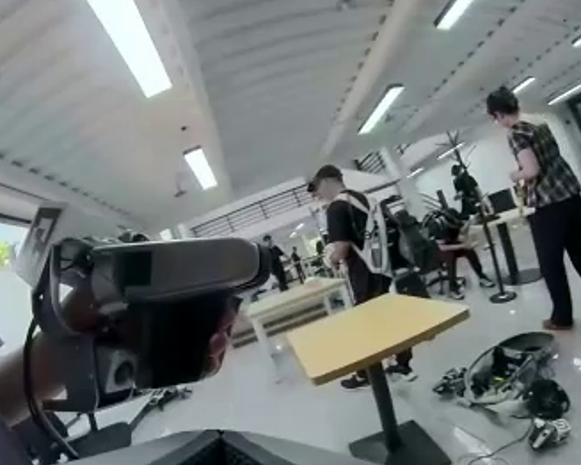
Operator: Estimate the distance that separates pixel (155, 428) and pixel (9, 304). I need it in m. Tell me briefly.
Robot: Pixel (155, 428) and pixel (9, 304) are 2.04 m apart.
Operator: Depth estimate for pixel (336, 110), please. I need it in m. Tell me briefly.
Robot: Measured from the camera, pixel (336, 110) is 3.63 m away.
Operator: quick q: pixel (9, 304) farther from cam than pixel (139, 320)? Return a boolean.
Robot: true
